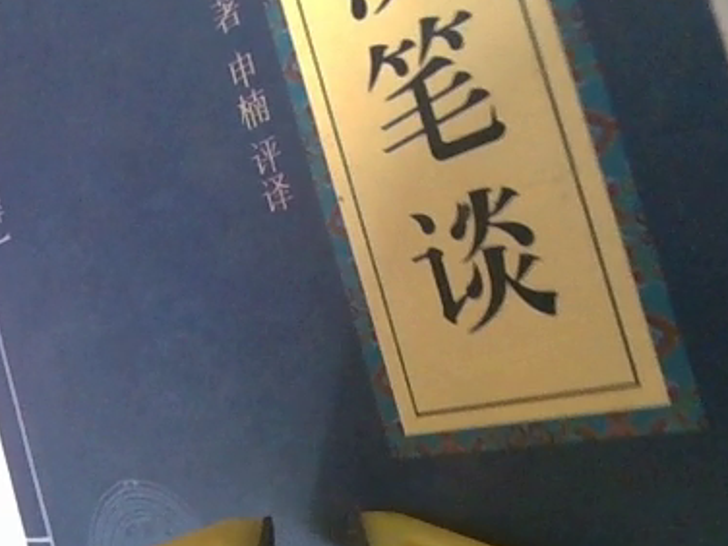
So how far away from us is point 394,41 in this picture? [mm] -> Close to 85 mm.
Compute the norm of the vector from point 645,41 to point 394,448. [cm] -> I get 5.1 cm.
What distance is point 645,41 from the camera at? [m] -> It's roughly 0.072 m from the lens.
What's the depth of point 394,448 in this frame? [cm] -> Looks like 9.2 cm.
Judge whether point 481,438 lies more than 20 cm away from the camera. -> Nope
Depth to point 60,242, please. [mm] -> Point 60,242 sits about 122 mm away.
